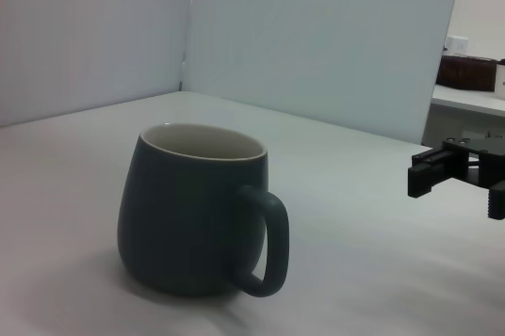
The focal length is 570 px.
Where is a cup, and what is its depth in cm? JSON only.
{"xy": [199, 206], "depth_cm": 32.8}
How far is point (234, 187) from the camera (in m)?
0.332
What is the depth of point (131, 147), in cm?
62.2
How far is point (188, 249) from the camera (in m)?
0.332
